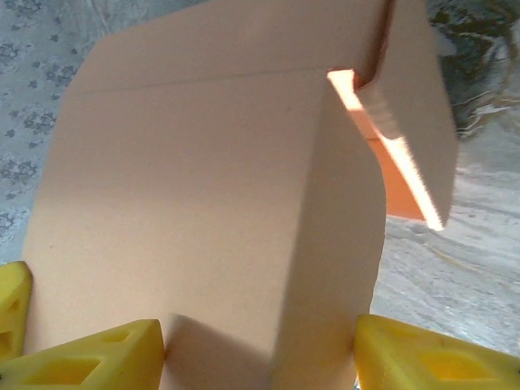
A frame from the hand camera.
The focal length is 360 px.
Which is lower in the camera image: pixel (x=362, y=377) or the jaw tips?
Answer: Pixel (x=362, y=377).
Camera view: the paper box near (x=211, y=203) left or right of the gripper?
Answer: Left.
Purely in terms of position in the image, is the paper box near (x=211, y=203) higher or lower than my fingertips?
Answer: Higher.
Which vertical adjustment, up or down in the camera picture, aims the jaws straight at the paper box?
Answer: Up.
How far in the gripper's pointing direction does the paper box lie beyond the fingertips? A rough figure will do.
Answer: 1 cm.
